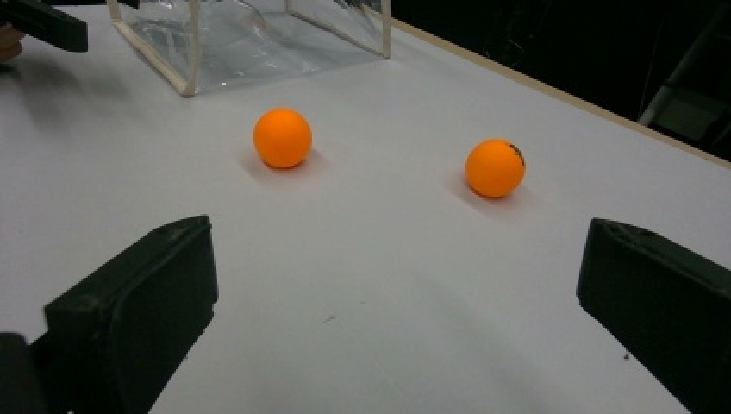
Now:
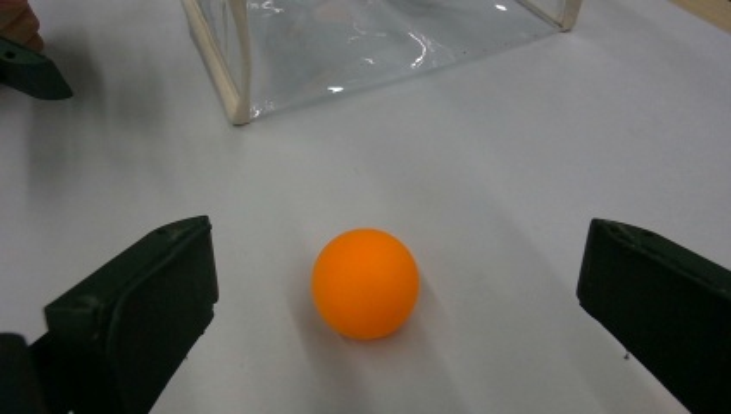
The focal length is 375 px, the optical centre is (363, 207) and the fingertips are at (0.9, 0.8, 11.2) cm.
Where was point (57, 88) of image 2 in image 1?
[79, 43]
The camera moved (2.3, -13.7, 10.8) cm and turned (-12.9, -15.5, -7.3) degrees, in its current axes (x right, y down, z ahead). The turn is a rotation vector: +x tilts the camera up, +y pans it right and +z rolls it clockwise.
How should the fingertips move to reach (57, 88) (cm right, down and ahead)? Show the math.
Same point in image 1: (79, 43)
Lens distortion: small
Corrected for the turn = (79, 43) rotated by (12.9, 15.5, 7.3) degrees = (215, -65)
Parallax in x = 215 - 57 = 158 px
Pixels from centre = 215 - 363 = -148 px
Depth = (focal length · move right - pixels from centre · move ahead) / parallax = (375 · 2.3 - (-148) · 10.8) / 158 = (862.5 - (-1598.4)) / 158 = 2460.9 / 158 = 15.6 cm
Right of the camera ≈ -12.9 cm
Down from the camera ≈ -5.0 cm
From the fingertips = (right, down, depth) - fingertips = (-12.9, -5.0, 15.6) - (0.9, 0.8, 11.2) = (-13.8, -5.8, 4.4) cm
Between the fingers? no
